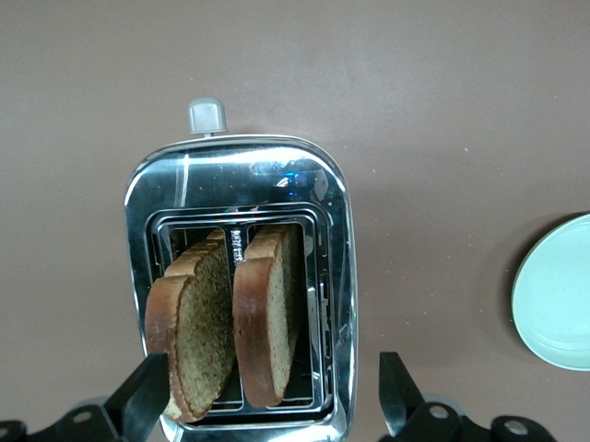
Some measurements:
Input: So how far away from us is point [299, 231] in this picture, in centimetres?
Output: 25.6 centimetres
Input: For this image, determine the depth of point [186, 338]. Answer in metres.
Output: 0.214 metres
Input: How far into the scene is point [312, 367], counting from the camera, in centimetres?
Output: 25.6 centimetres
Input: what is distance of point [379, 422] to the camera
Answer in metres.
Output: 0.477 metres
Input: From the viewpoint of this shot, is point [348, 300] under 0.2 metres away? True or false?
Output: False
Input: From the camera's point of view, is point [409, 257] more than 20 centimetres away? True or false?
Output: True
